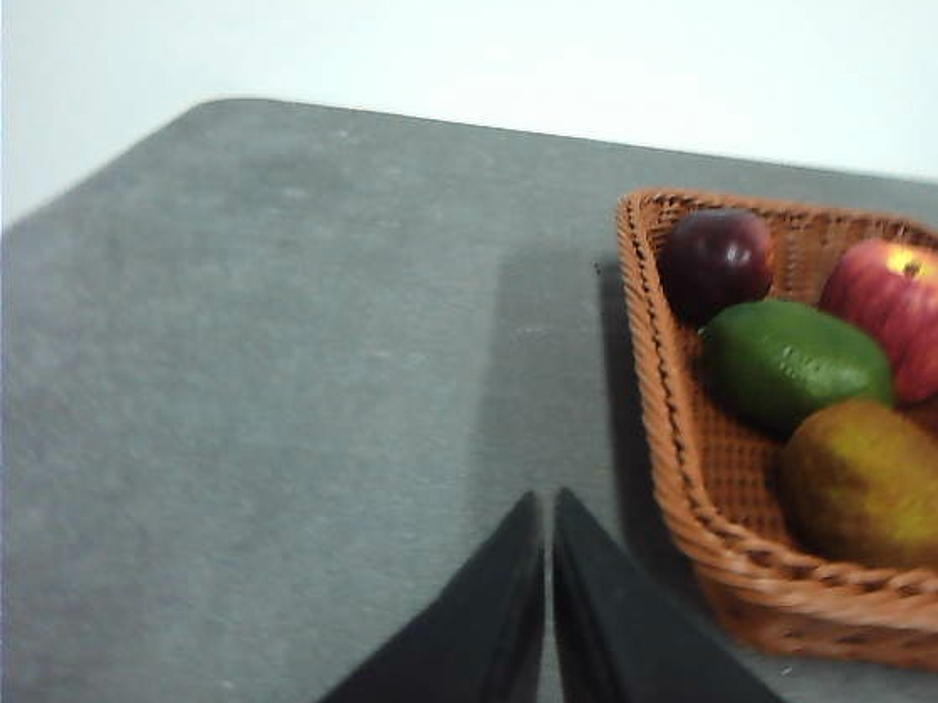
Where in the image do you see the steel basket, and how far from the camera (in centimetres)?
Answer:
Not in frame
